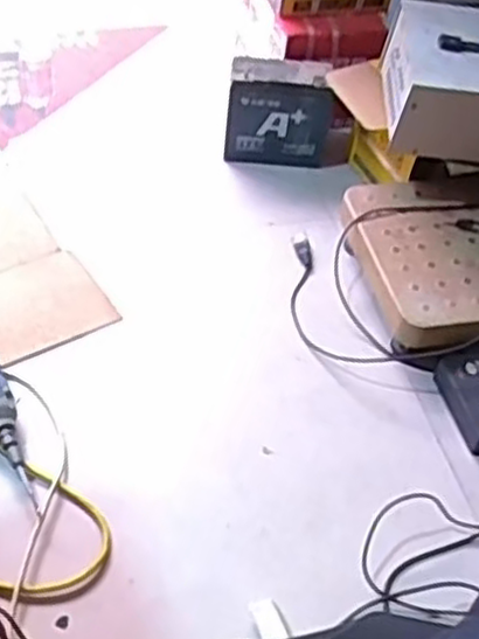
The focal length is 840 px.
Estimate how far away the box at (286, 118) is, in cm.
149.3
